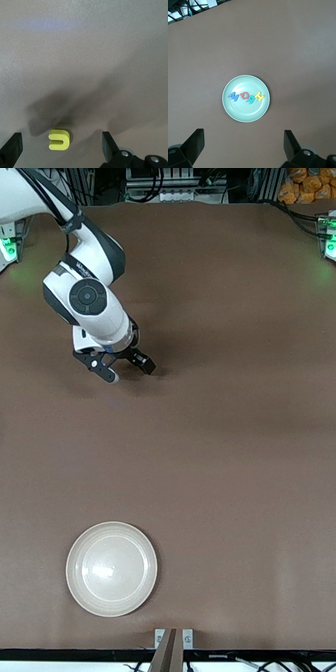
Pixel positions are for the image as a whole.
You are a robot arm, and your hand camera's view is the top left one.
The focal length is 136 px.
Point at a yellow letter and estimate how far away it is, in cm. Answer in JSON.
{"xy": [58, 139], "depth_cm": 15.2}
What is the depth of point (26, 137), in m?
0.164
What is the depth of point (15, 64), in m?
0.137
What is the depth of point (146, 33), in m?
0.125
